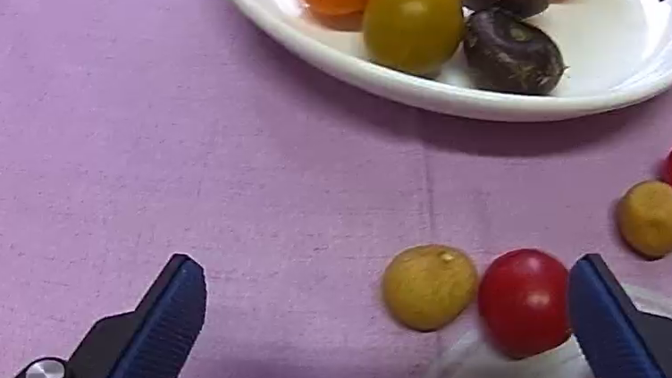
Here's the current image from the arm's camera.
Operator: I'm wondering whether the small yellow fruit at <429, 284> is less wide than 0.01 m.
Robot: no
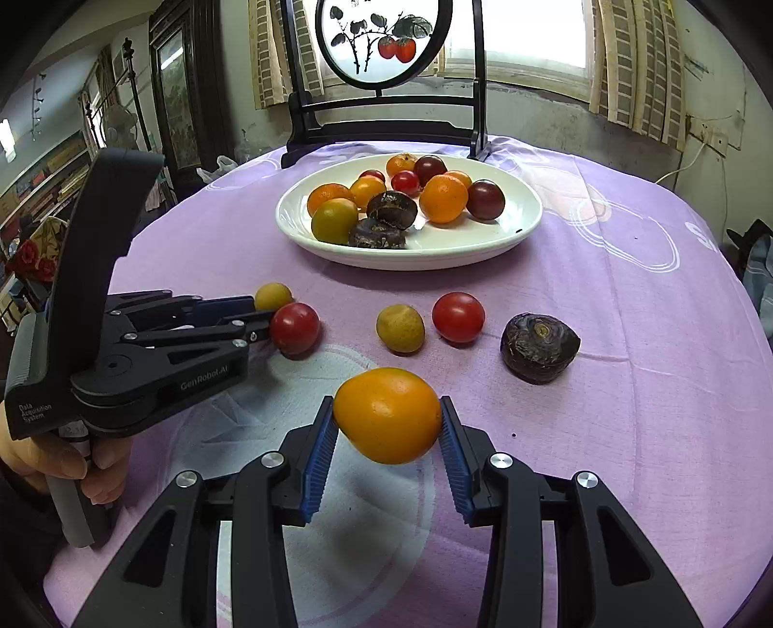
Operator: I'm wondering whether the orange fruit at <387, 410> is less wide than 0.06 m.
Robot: yes
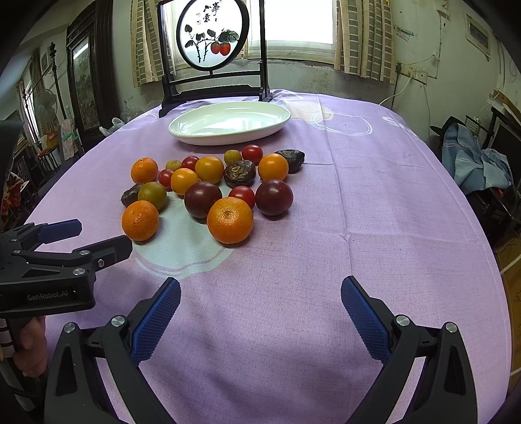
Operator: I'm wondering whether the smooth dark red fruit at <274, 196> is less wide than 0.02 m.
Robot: no
